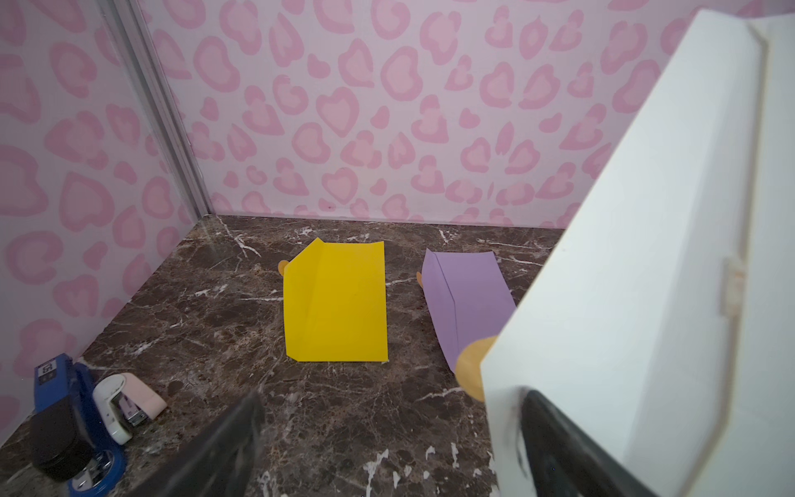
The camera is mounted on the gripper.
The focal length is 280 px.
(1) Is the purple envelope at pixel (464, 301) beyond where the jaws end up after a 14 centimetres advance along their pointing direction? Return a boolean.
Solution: true
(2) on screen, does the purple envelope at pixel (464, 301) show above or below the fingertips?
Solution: In the image, the purple envelope at pixel (464, 301) is above the fingertips.
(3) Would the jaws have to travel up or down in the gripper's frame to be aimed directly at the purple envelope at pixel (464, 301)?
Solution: Move the gripper down.
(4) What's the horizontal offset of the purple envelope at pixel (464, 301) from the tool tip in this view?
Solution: It comes to 11.5 centimetres to the right.
